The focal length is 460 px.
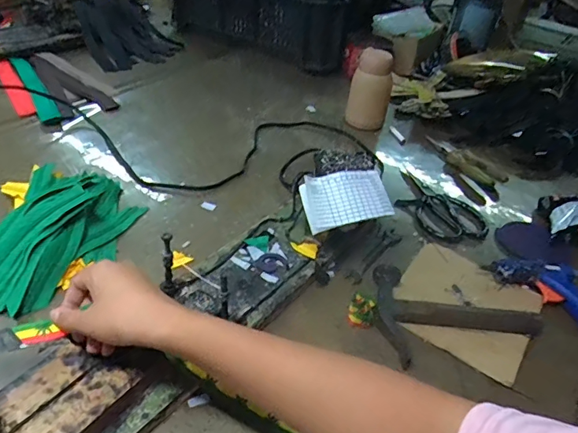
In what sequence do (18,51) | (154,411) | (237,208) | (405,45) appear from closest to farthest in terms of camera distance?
(154,411) → (237,208) → (18,51) → (405,45)

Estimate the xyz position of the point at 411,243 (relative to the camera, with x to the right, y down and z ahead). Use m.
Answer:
(0.168, 0.037, 0.626)

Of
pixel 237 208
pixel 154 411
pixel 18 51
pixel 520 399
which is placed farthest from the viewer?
pixel 18 51

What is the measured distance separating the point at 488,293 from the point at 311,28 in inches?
29.24

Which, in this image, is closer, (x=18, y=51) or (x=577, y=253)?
(x=577, y=253)

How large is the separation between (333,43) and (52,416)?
92.4 cm

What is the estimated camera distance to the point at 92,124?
79.3 centimetres

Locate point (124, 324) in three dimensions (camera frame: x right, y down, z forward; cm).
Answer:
(-12.4, 8.2, 34.6)

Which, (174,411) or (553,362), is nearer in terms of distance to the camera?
(174,411)

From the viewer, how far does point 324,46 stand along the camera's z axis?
1.056 meters

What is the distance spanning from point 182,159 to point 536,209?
0.587 m

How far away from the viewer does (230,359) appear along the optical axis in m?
0.344

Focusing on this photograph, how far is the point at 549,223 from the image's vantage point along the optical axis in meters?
0.662

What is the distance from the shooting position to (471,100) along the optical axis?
3.211ft

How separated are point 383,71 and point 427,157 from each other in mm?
179

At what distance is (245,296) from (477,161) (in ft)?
1.713

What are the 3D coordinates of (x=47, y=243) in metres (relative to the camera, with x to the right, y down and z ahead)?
(-0.264, 0.030, 0.502)

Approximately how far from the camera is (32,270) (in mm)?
485

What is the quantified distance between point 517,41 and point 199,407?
1302 mm

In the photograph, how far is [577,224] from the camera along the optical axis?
0.629 meters

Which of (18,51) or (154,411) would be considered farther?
(18,51)

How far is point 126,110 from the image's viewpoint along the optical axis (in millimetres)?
852

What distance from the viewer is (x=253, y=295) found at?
19.84 inches
